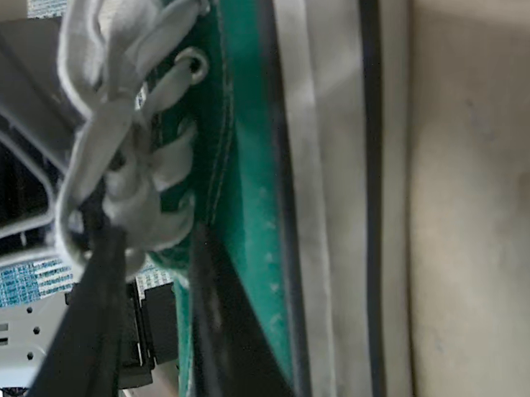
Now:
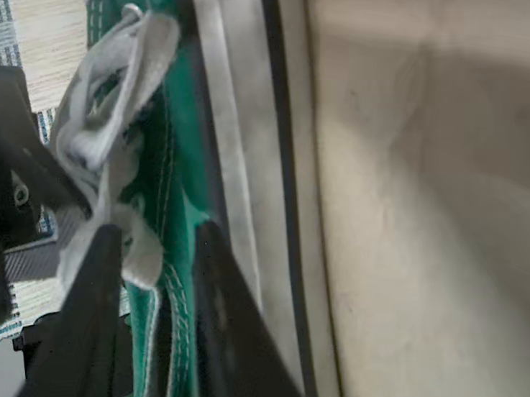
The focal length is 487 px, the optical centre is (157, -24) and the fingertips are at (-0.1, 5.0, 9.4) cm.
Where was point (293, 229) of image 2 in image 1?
[374, 251]
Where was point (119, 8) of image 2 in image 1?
out of view
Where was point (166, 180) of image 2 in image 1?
[218, 176]
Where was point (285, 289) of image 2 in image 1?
[360, 315]
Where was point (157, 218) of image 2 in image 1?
[206, 216]
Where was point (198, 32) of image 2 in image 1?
[275, 18]
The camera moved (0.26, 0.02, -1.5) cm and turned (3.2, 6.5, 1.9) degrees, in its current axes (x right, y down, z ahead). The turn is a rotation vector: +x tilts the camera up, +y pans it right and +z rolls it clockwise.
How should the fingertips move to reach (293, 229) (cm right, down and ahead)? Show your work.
Match in image 1: (374, 251)
Lens distortion: small
With the camera's turn undone = (374, 251) rotated by (-3.2, -6.5, -1.9) degrees = (326, 268)
Parallax in y = 268 - 229 = 39 px
Pixels from centre = 268 - (-24) = 292 px
Depth = (focal length * move down - pixels from centre * move ahead) / parallax = (487 * 0.02 - 292 * (-1.5)) / 39 = (9.74 - (-438)) / 39 = 447.74 / 39 = 11.5 cm
Right of the camera ~ 3.2 cm
Down from the camera ~ 5.6 cm
Offset = (right, down, depth) - fingertips = (3.2, 5.6, 11.5) - (-0.1, 5.0, 9.4) = (3.3, 0.6, 2.1) cm
Would closing now pinch that exact spot? no
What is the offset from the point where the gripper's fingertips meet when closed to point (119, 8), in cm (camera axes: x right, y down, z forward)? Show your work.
Match in image 1: out of view, so can't triangulate
Depth by eye ~ 13.0 cm
Right of the camera = (x - centre x) * depth / focal length = (119 - 157) * 13.0 / 487 = -1.0 cm
Down from the camera = (y - centre y) * depth / focal length = (8 - (-24)) * 13.0 / 487 = 0.9 cm
Offset = (right, down, depth) - fingertips = (-1.0, 0.9, 13.0) - (-0.1, 5.0, 9.4) = (-0.9, -4.1, 3.6) cm
Would closing now pinch that exact spot? no
